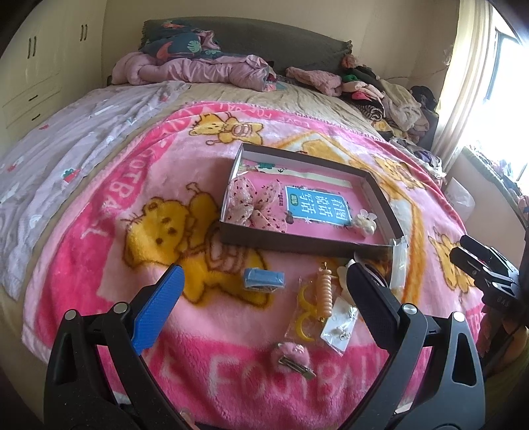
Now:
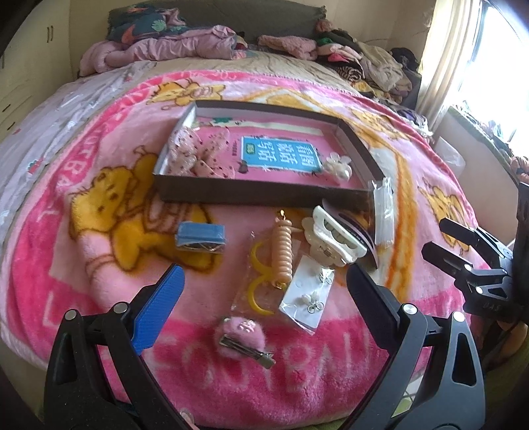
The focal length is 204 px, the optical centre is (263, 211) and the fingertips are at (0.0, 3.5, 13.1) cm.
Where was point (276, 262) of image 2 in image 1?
[321, 303]
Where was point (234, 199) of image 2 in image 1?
[285, 248]
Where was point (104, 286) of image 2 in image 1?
[173, 316]
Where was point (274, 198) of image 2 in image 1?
[317, 250]
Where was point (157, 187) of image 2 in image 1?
[221, 231]
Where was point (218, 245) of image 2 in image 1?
[277, 287]
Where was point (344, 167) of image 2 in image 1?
[370, 223]
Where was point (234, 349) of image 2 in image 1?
[288, 366]
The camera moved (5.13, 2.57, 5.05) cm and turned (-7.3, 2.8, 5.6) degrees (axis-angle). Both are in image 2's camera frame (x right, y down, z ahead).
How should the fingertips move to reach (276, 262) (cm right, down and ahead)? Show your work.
Match in image 1: (321, 303)
Lens distortion: too large to triangulate
Estimated depth ≈ 16.7 cm
Right of the camera = (x − centre x) × depth / focal length = (276 − 263) × 16.7 / 204 = 1.1 cm
Down from the camera = (y − centre y) × depth / focal length = (262 − 211) × 16.7 / 204 = 4.2 cm
From the fingertips = (right, down, depth) − fingertips = (1.1, 4.2, 16.7) − (0.0, 3.5, 13.1) = (1.1, 0.7, 3.6) cm
Is that point where the fingertips would close? no
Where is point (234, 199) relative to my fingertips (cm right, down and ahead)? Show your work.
Match in image 1: (285, 248)
Lens distortion: small
With the camera's turn undone = (285, 248) rotated by (7.3, -2.8, -5.6) degrees = (277, 220)
Disparity in x = 277 − 234 = 43 px
Pixels from centre = 277 − 263 = 14 px
Depth = (focal length × move right − pixels from centre × move ahead) / disparity = (204 × 5.13 − 14 × 5.05) / 43 = (1046.52 − 70.7) / 43 = 975.82 / 43 = 22.7 cm
Right of the camera = (x − centre x) × depth / focal length = (234 − 263) × 22.7 / 204 = -3.2 cm
Down from the camera = (y − centre y) × depth / focal length = (199 − 211) × 22.7 / 204 = -1.3 cm
From the fingertips = (right, down, depth) − fingertips = (-3.2, -1.3, 22.7) − (0.0, 3.5, 13.1) = (-3.2, -4.8, 9.6) cm
Is that point where the fingertips would close? no
